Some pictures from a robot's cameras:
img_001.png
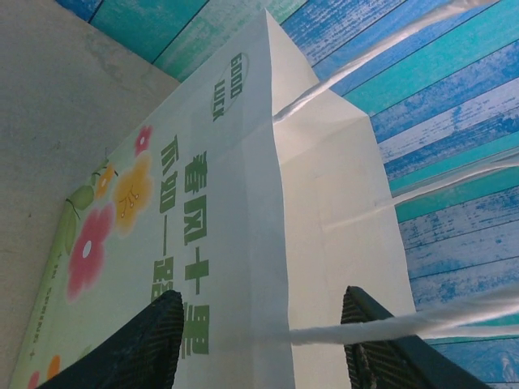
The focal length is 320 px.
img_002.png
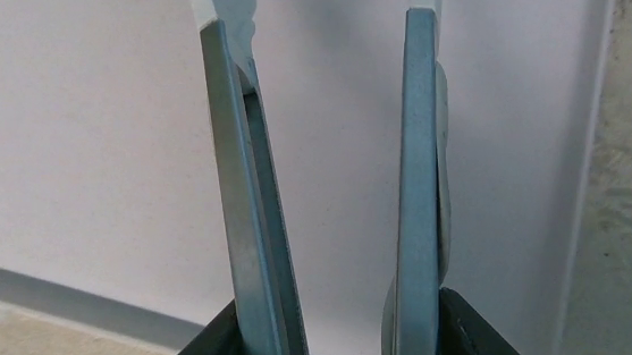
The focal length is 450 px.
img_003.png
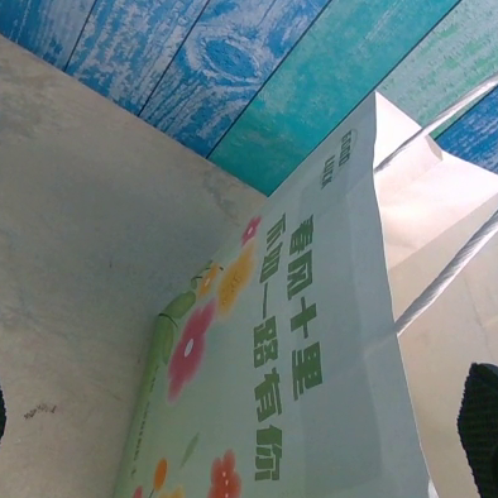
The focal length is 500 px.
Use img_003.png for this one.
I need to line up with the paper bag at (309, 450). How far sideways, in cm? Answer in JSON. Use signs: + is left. {"left_cm": -2.7}
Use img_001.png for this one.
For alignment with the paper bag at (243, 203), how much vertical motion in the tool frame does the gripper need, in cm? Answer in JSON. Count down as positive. {"down_cm": -1.5}
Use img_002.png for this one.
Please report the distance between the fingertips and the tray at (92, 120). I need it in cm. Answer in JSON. {"result_cm": 13.9}
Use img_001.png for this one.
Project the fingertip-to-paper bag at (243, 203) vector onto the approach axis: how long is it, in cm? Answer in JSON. {"result_cm": 3.6}
